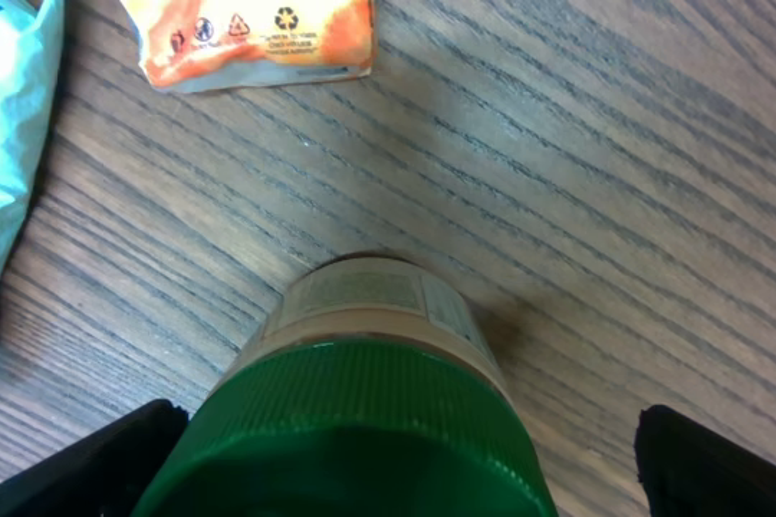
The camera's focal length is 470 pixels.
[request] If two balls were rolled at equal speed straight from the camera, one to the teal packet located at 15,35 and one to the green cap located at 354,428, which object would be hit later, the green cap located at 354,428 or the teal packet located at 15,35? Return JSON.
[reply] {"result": "the teal packet"}
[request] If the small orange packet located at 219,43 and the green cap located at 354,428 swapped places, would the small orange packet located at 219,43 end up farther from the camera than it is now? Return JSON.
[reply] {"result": "no"}
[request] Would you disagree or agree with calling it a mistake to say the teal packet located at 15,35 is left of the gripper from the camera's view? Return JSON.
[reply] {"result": "disagree"}
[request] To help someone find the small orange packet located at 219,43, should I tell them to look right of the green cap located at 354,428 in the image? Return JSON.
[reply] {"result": "no"}
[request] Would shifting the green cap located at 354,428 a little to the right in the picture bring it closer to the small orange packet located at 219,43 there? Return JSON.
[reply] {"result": "no"}
